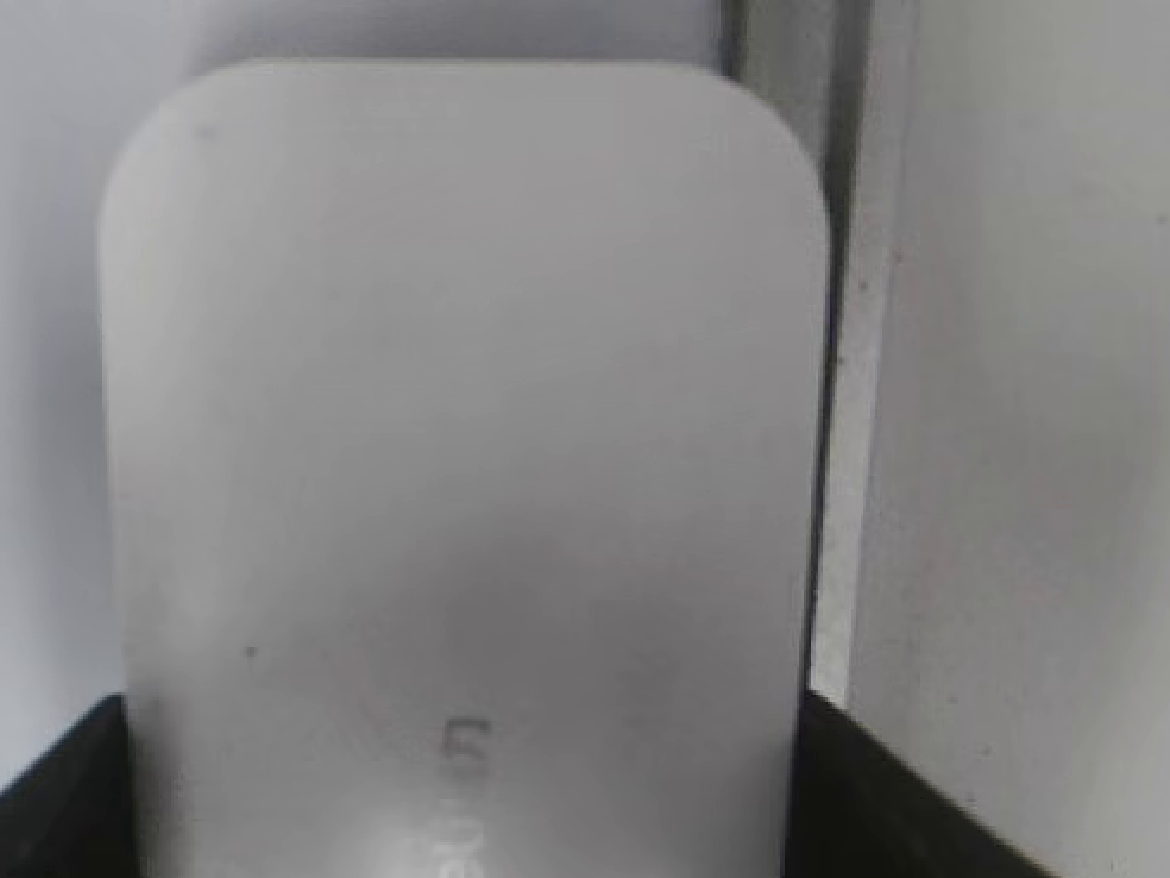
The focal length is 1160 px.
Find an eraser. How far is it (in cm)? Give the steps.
Pixel: (464, 477)
Opposite edges: (117, 571), (807, 571)
Apparent size = 807 - 117 = 690 px
True size ≈ 6.0 cm
Distance from the camera = focal length · true size / apparent size = 1160 · 6.0 / 690 = 10.1 cm
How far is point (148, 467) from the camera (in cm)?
9.8
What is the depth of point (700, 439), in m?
0.098
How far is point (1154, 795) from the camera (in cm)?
15.1
